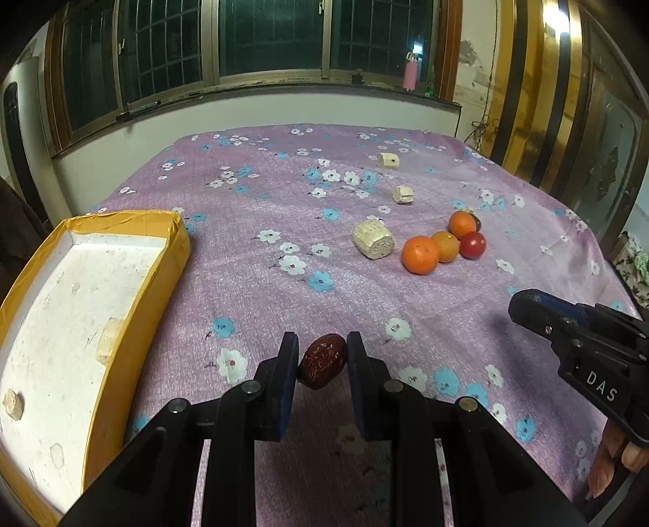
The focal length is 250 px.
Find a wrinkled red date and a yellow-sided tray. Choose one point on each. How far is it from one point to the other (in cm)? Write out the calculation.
Wrinkled red date: at (323, 360), depth: about 10.5 cm
Yellow-sided tray: at (162, 260), depth: about 16.0 cm
Offset across the image: about 12.9 cm
Depth offset = 16.0 - 10.5 = 5.5 cm
Distance = sqrt(offset across the image^2 + depth offset^2) = sqrt(12.9^2 + 5.5^2) = 14.0 cm
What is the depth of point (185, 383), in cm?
13.2
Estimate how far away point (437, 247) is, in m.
0.199
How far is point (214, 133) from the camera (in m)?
0.486
